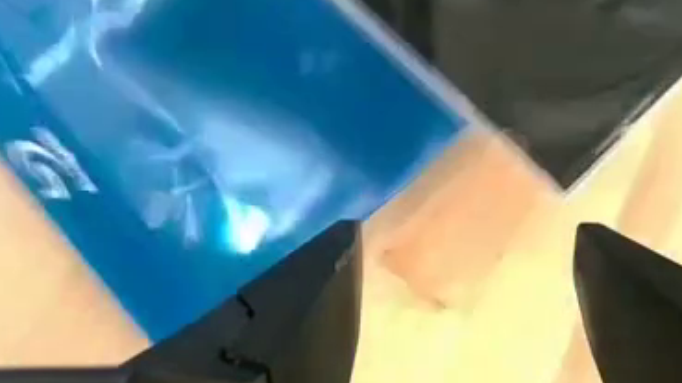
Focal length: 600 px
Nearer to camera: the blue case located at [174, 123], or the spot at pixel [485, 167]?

blue case located at [174, 123]

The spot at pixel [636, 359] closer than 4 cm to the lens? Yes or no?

No

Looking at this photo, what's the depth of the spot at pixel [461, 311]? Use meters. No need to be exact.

0.25

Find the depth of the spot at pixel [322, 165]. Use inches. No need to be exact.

9

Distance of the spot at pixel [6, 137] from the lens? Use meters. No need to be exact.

0.20

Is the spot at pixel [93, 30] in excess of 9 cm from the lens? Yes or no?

Yes

